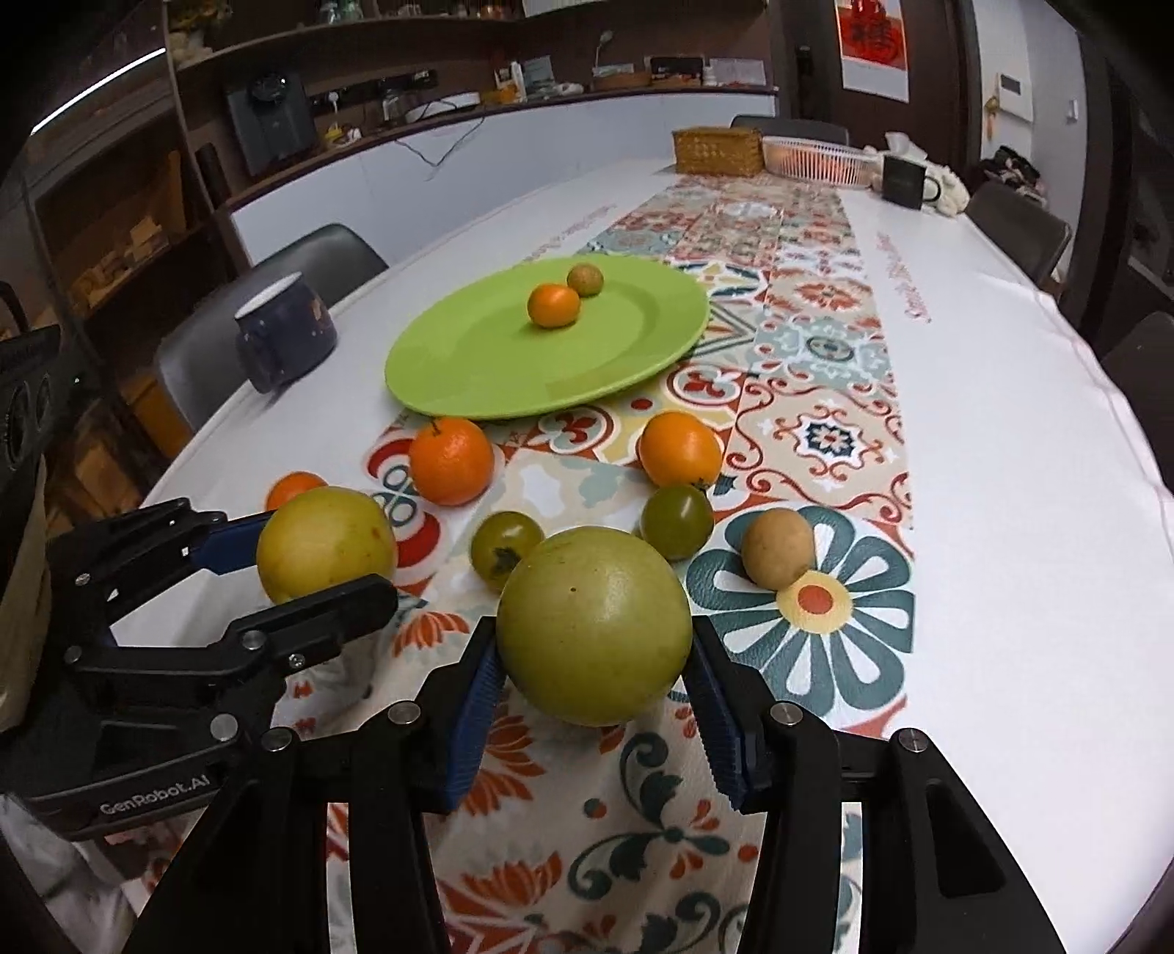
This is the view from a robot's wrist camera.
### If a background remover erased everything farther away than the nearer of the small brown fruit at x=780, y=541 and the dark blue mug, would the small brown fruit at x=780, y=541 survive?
yes

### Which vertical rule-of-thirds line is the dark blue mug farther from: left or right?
right

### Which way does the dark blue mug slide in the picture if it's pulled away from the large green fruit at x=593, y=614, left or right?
left

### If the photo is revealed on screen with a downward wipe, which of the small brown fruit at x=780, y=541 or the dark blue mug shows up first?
the dark blue mug

